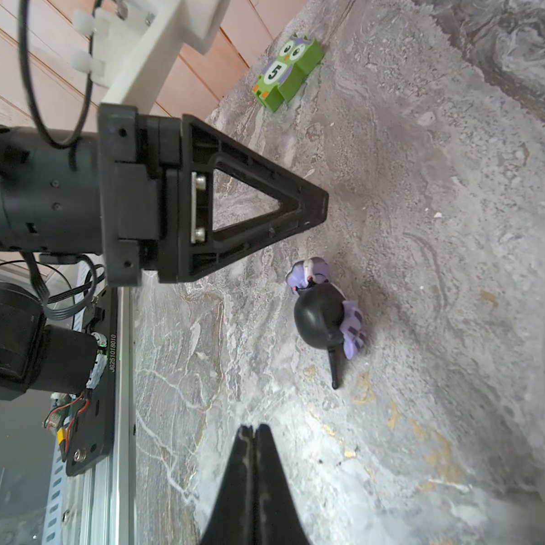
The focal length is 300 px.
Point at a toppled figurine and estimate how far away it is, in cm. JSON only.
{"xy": [326, 314], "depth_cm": 15.9}
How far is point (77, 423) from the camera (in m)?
0.326
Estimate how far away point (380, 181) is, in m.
0.205
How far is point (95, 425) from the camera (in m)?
0.305
